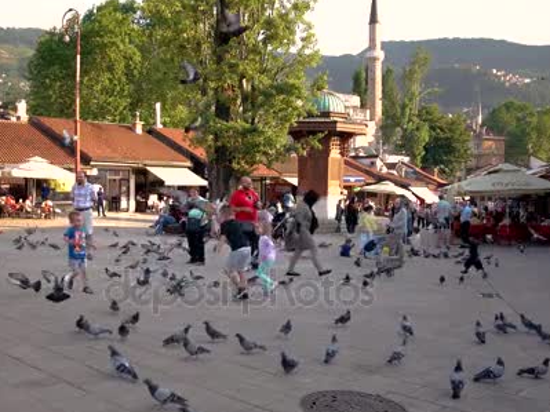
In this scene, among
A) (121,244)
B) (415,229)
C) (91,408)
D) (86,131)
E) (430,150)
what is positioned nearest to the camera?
(91,408)

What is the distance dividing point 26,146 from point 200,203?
20.4 metres

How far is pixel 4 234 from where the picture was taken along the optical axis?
740 inches

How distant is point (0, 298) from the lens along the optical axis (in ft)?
26.7

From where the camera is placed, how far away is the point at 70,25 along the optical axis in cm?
2735

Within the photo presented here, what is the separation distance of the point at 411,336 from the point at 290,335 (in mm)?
1284

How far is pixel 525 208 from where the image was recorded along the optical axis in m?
30.5

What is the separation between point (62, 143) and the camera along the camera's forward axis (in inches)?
1320

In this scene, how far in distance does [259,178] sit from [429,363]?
35.5 metres

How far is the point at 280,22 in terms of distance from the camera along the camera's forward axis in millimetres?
18908

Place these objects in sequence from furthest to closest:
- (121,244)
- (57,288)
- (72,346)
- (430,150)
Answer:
1. (430,150)
2. (121,244)
3. (57,288)
4. (72,346)

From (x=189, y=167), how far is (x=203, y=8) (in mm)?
20204

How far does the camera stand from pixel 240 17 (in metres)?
18.6

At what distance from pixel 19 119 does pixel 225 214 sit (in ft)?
102

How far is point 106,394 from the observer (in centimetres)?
441

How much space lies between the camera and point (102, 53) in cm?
4289

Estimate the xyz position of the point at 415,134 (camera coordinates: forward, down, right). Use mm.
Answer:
(64167, -7341, 14329)

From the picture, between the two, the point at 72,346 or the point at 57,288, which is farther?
the point at 57,288

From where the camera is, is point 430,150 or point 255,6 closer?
point 255,6

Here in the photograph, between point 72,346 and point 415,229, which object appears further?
point 415,229

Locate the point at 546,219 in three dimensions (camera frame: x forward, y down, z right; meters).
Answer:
(21.76, 0.47, 9.28)

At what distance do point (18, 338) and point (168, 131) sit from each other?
36.5 metres

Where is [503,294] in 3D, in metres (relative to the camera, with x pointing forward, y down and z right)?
(10.13, 1.41, 3.66)
